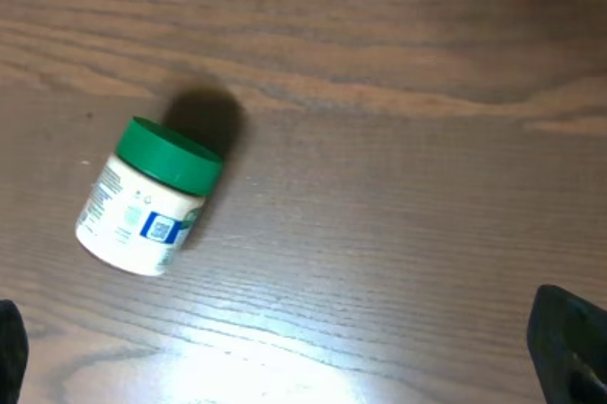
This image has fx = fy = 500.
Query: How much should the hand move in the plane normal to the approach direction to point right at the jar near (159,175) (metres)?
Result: Go 0.064 m left and 0.062 m down.
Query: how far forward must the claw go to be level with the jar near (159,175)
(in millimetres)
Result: Roughly 191 mm.
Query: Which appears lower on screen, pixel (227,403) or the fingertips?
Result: Pixel (227,403) is lower in the image.
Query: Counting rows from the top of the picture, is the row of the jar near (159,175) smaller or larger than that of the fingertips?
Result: The row number is smaller for the jar near (159,175).
